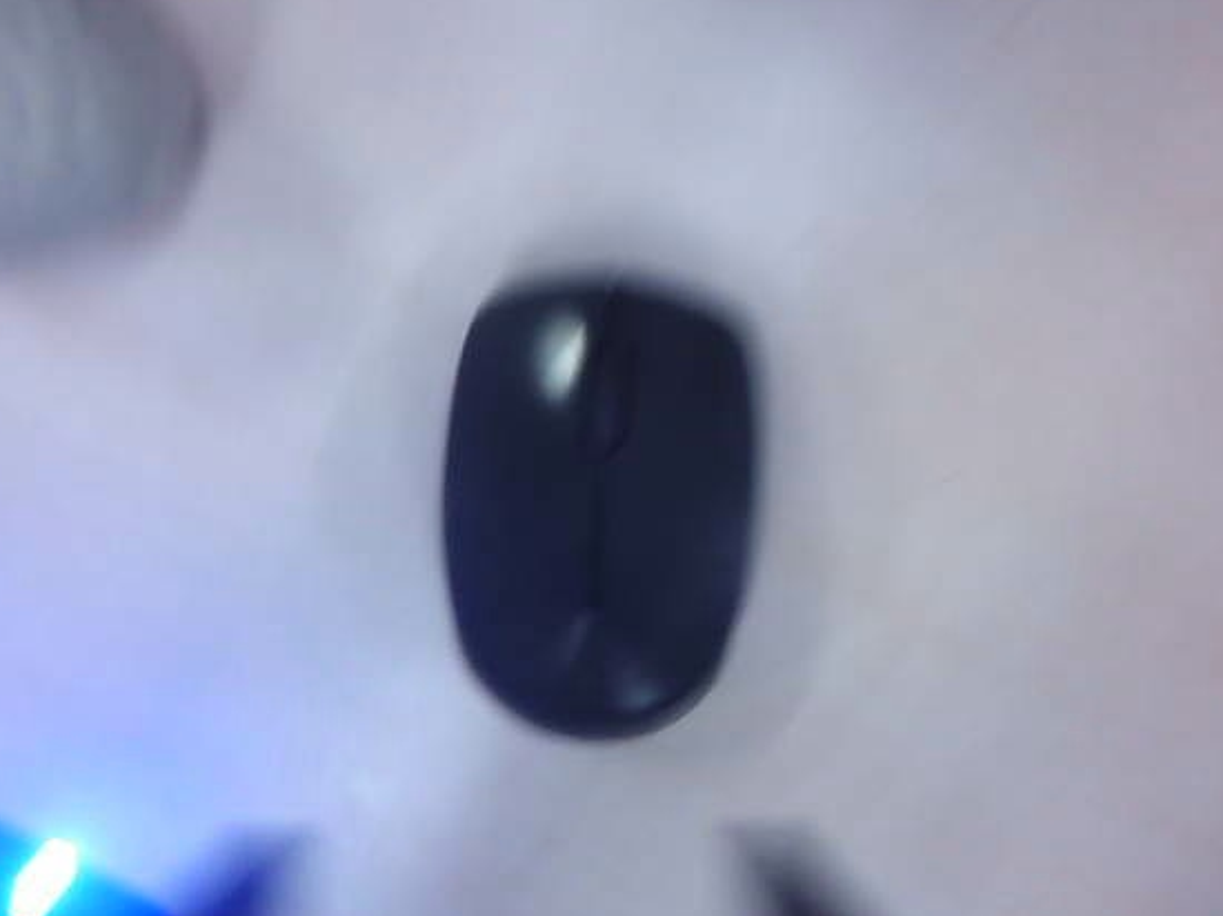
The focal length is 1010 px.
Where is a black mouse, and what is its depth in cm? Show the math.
Pixel: (601, 441)
Edges: (586, 737), (611, 279)
Span in the image = √((611 - 586)² + (737 - 279)²) = 459 px
Physical span ≈ 9.4 cm
Distance from the camera = focal length · physical span / span in the image = 1010 · 9.4 / 459 = 20.7 cm
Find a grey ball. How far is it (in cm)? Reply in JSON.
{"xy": [50, 90], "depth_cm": 16.9}
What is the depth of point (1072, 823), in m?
0.243
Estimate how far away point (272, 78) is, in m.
0.215
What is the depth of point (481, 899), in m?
0.249
